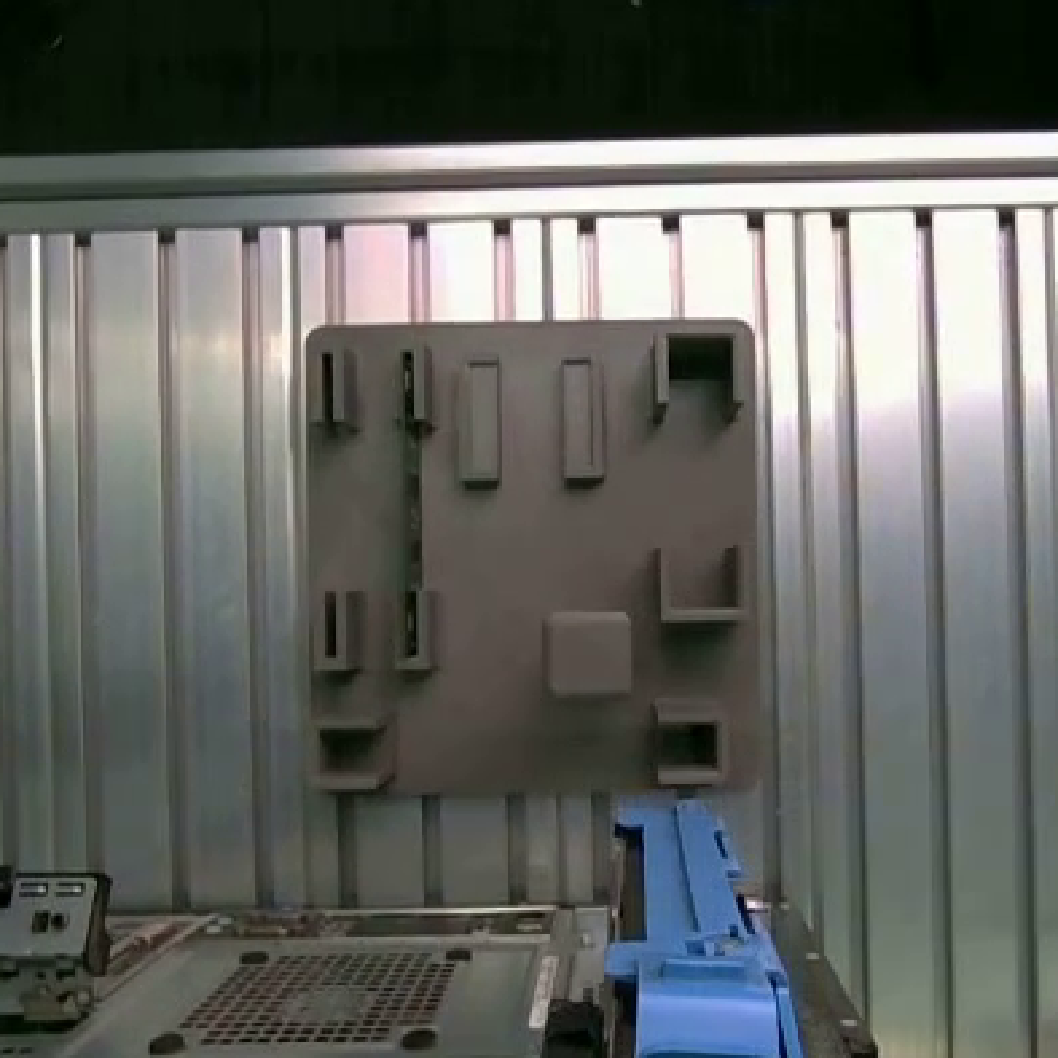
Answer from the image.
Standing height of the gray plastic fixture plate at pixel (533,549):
14.7 centimeters
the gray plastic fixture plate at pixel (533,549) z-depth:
48.5 centimeters
